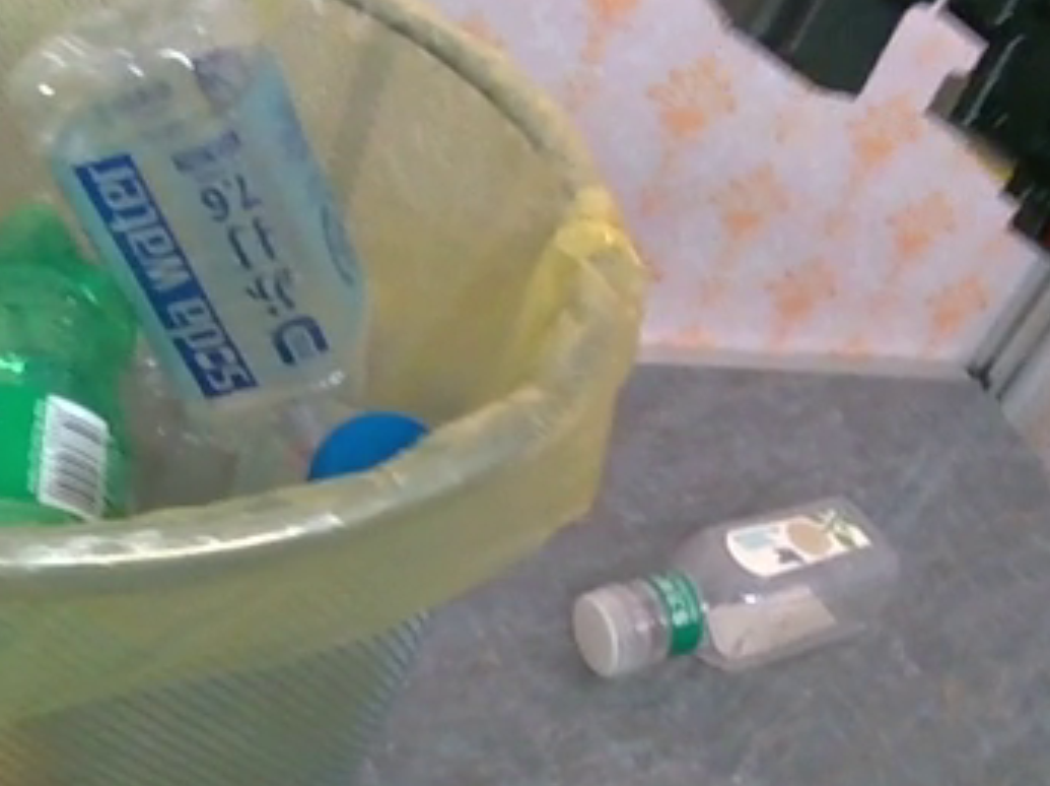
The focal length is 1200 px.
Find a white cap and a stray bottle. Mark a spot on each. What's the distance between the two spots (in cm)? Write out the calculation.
White cap: at (619, 626), depth ≈ 53.9 cm
Stray bottle: at (762, 589), depth ≈ 56.5 cm
Offset across the image ≈ 7.0 cm
Depth offset = 56.5 - 53.9 = 2.6 cm
Straight-line distance = √(offset across the image² + depth offset²) = √(7.0² + 2.6²) = 7.5 cm
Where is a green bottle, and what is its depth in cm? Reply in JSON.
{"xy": [10, 434], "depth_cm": 27.9}
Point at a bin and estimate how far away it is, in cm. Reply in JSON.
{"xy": [144, 696], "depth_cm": 22.5}
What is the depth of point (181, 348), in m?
0.327
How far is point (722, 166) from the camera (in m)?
0.736
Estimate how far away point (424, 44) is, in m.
0.347
